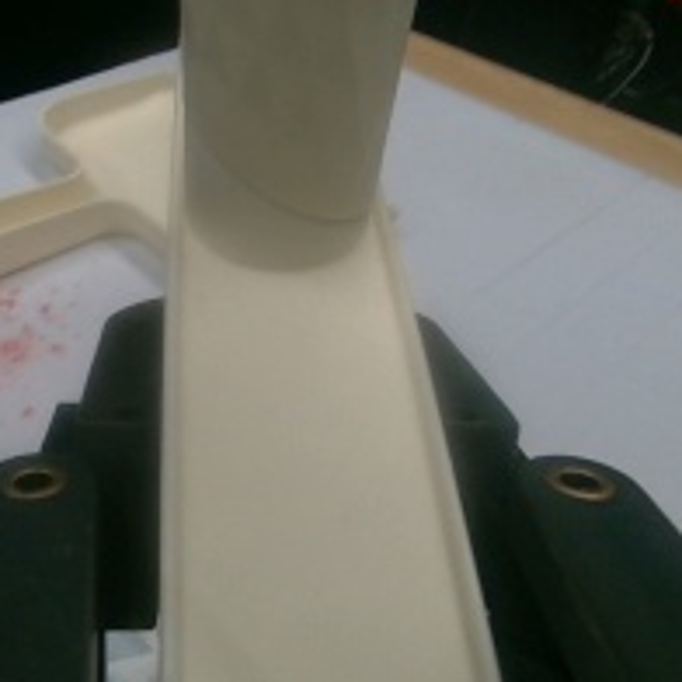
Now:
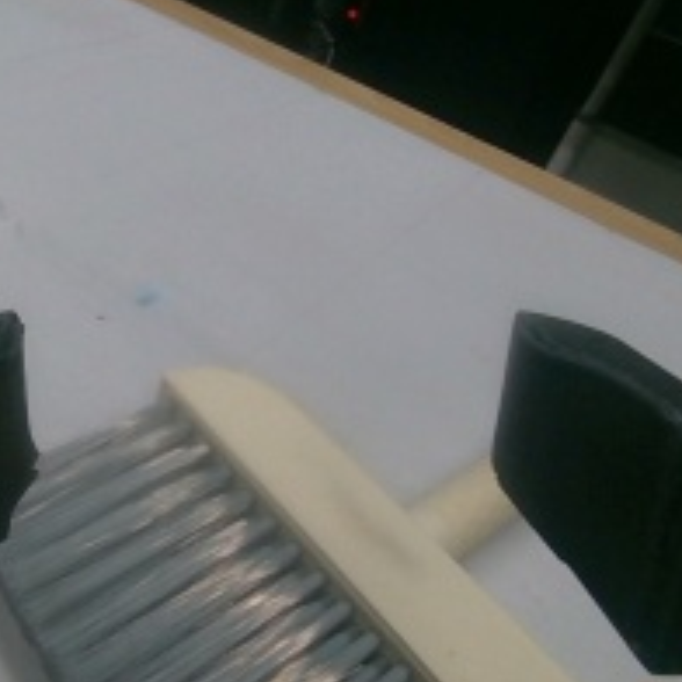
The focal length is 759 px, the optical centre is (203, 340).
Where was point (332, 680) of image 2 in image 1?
out of view
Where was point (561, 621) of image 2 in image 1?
out of view
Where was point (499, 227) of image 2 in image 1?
out of view
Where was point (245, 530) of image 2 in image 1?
out of view
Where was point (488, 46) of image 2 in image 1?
out of view
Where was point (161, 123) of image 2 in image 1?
out of view
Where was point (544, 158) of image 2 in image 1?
out of view
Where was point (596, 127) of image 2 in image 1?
out of view
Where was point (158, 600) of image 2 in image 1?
out of view
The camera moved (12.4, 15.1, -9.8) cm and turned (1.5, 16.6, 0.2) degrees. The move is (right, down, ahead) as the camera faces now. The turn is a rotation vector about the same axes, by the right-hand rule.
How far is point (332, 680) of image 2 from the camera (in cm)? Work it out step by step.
Match in image 1: out of view, so can't triangulate
Estimated depth ≈ 18.2 cm
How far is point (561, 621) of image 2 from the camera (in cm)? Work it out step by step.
Match in image 1: out of view, so can't triangulate
Estimated depth ≈ 22.1 cm
